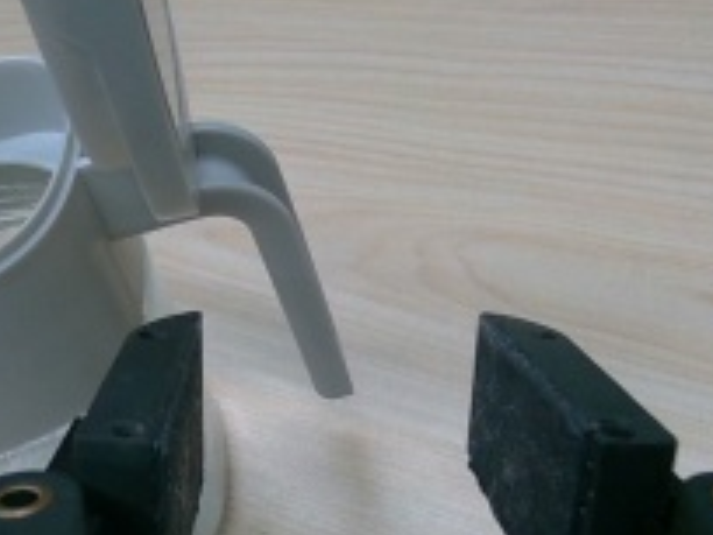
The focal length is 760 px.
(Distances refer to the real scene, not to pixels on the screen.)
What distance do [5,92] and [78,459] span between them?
0.116m

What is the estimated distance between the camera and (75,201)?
11.7cm

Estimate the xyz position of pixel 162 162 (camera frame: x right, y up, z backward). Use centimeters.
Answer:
(-2.9, 1.6, -11.4)

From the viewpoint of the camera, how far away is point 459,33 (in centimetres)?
34.4

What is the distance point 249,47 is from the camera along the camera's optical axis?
36.5 centimetres

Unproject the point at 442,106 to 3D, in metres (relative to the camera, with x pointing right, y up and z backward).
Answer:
(0.032, 0.062, -0.306)

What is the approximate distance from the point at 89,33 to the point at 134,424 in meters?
0.055

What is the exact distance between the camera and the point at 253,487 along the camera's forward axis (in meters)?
0.192

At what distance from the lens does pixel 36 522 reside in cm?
5.9

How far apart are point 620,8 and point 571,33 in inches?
1.03

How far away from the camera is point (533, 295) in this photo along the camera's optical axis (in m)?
0.229

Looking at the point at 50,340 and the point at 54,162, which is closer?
the point at 50,340

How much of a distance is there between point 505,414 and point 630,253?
0.516 feet

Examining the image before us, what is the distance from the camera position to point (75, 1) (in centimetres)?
9.4

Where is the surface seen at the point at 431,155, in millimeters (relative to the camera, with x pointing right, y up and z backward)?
(26, 40, -284)

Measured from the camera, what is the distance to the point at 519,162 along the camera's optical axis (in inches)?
10.80

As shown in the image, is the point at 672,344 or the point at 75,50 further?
the point at 672,344

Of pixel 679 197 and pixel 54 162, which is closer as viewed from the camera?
pixel 54 162

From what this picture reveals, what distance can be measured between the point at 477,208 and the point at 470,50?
4.05 inches

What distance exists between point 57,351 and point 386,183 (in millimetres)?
172

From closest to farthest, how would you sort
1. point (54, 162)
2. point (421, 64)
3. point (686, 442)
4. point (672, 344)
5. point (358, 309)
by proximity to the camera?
point (54, 162), point (686, 442), point (672, 344), point (358, 309), point (421, 64)

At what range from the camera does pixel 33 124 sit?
0.526 ft

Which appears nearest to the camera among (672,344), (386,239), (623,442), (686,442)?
(623,442)
